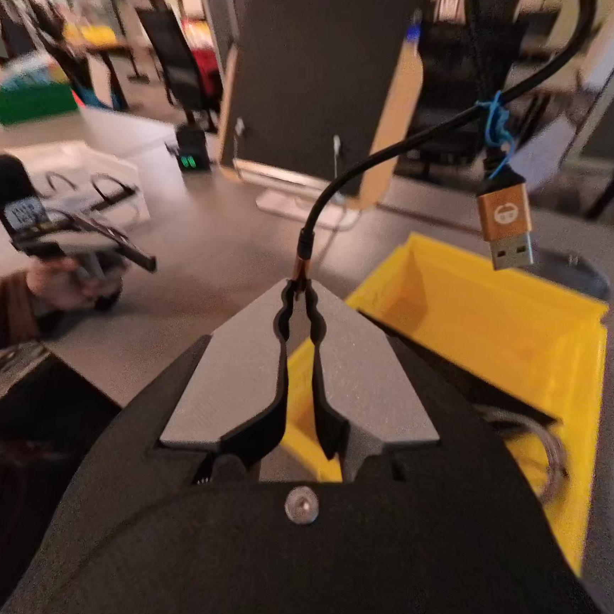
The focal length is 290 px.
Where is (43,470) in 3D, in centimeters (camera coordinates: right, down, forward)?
(-34.4, 21.2, 36.4)

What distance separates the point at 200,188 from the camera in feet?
2.270

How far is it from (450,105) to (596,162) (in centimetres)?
122.7

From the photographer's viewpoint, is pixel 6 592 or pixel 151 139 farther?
pixel 151 139

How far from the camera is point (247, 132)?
52.8 centimetres

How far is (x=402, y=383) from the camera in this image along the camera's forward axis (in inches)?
3.10

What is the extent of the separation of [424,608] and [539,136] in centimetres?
258.1

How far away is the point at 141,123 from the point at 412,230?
42.24 inches

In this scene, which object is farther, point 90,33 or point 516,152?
point 90,33

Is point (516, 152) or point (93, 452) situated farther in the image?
point (516, 152)

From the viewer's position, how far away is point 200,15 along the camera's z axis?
3552mm

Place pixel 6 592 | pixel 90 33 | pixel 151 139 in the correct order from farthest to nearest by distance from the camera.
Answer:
pixel 90 33 > pixel 151 139 > pixel 6 592

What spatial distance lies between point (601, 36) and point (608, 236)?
6836mm

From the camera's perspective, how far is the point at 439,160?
5.932 feet

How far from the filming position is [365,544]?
4.5cm

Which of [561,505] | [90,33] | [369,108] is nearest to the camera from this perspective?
[561,505]

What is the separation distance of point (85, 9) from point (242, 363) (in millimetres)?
5796

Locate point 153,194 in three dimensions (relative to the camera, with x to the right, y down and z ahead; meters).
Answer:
(-0.366, -0.268, 0.672)

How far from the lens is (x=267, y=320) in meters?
0.102

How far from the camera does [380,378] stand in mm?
80

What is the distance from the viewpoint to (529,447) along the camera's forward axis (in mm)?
255

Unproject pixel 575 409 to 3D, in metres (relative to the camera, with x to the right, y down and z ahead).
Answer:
(0.218, 0.083, 0.237)

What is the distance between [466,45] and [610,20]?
18.405ft
